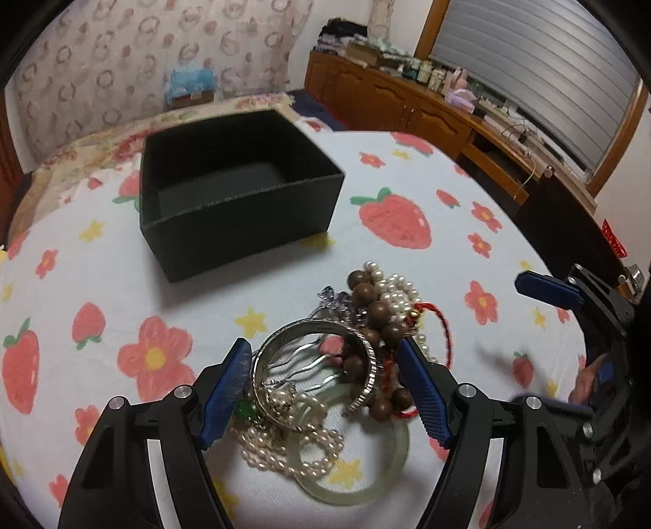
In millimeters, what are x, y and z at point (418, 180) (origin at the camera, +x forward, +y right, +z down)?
(287, 119, -124)

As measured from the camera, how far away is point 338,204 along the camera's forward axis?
8.80 inches

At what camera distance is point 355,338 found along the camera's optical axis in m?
0.123

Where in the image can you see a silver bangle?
(309,327)

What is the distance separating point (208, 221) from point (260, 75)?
2.078 metres

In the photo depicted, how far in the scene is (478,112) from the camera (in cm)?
107.9

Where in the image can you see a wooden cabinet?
(407, 102)

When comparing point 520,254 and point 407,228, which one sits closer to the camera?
point 407,228

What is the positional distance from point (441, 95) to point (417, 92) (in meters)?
0.240

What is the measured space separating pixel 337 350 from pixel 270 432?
0.065 meters

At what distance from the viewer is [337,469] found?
109mm

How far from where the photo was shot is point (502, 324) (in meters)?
0.191

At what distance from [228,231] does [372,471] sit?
0.166 metres

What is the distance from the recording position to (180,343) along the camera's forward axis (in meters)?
0.130

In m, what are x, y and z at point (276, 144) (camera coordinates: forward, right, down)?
(0.218, -0.048, -0.130)

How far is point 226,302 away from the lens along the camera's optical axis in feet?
0.498

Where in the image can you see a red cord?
(443,321)

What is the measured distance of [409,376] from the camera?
97 mm

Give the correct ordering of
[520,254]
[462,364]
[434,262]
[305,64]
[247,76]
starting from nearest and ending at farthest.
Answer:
[462,364] < [434,262] < [520,254] < [247,76] < [305,64]

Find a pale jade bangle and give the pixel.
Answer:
(366, 491)

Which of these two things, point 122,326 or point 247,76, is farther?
point 247,76

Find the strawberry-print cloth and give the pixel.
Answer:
[407,219]
